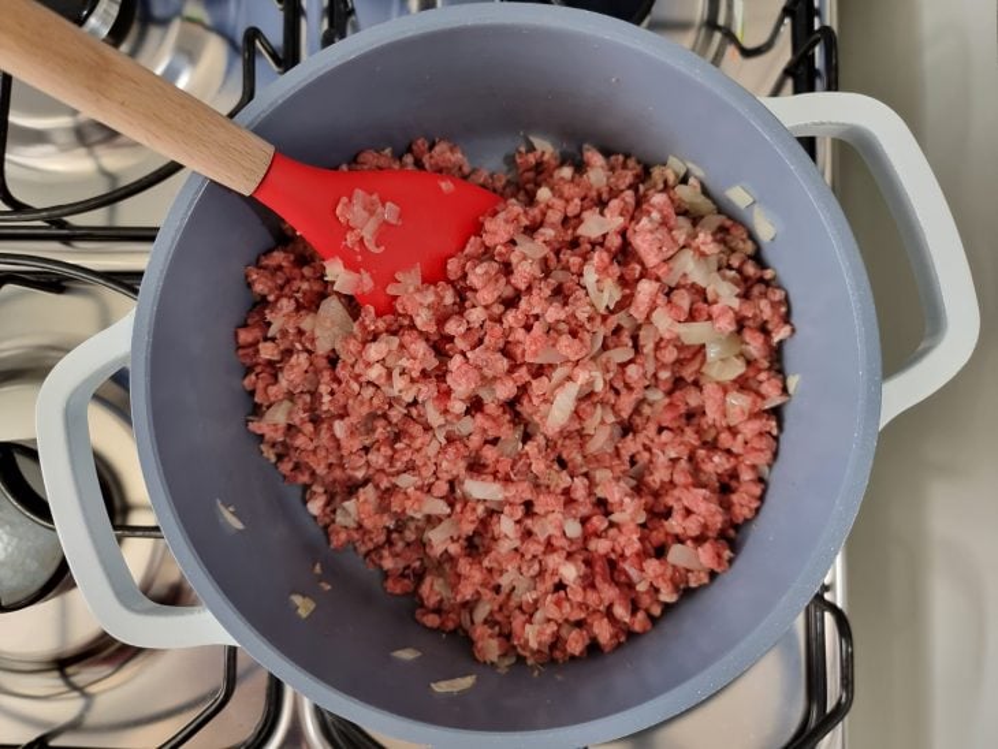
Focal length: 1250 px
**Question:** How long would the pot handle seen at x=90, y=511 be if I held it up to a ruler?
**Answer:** ~100 millimetres

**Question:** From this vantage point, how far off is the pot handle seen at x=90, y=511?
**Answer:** ~423 millimetres

